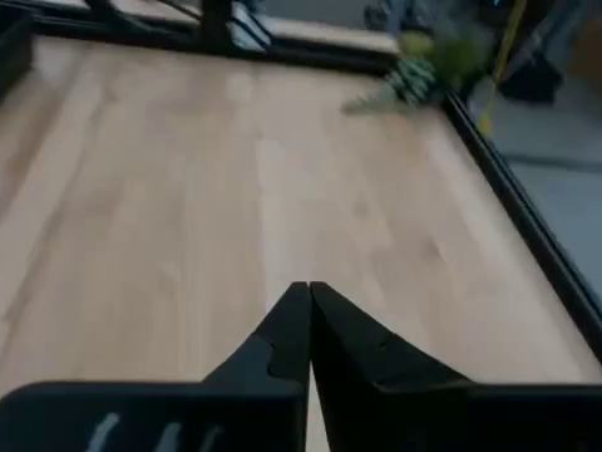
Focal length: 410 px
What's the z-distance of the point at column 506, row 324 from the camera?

0.379 metres.

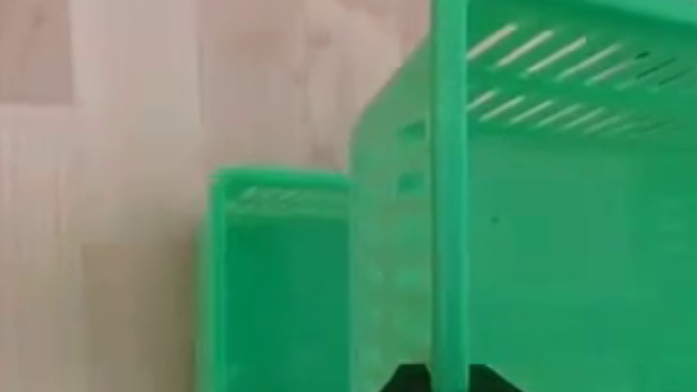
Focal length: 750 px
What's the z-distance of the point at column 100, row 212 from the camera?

0.271 metres.

